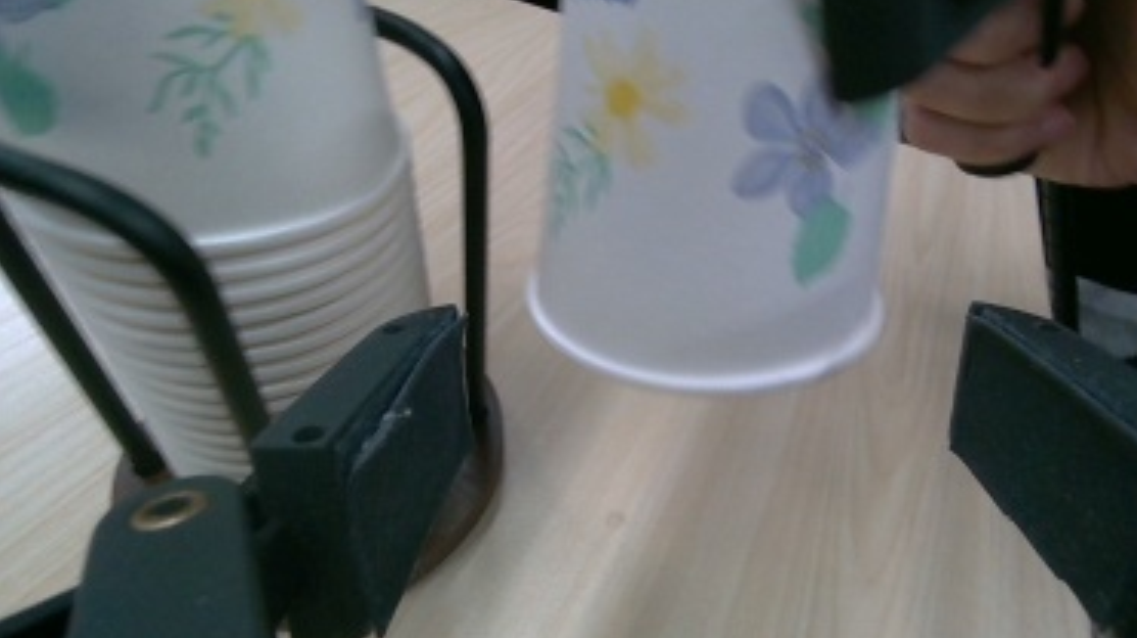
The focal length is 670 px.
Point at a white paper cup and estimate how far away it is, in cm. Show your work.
Pixel: (703, 289)
Endpoints: (555, 145), (888, 173)
Size in the image = √((888 − 555)² + (173 − 145)²) = 334 px
Physical size ≈ 5.4 cm
Depth = focal length × physical size ÷ size in the image = 670 × 5.4 ÷ 334 = 10.8 cm
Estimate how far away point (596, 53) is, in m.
0.098
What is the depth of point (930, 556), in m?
0.221
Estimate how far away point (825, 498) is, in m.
0.233
